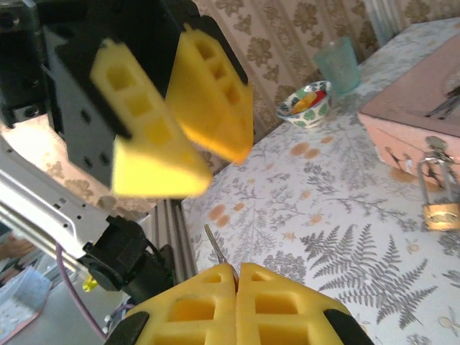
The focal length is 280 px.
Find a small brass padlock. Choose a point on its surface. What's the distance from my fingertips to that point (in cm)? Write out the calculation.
Where the fingertips would meet: pixel (235, 279), depth ~ 9.3 cm
Small brass padlock: pixel (441, 215), depth ~ 26.9 cm
Forward = object depth - fingertip depth = 26.9 - 9.3 = 17.6 cm
Right of the fingertips ~ 20.2 cm
Down from the fingertips ~ 0.7 cm
Total distance = sqrt(forward**2 + right**2 + down**2) = sqrt(17.6**2 + 20.2**2 + 0.7**2) = 26.8 cm
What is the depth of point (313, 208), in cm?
40.7
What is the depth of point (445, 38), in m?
0.540
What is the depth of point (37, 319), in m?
0.651
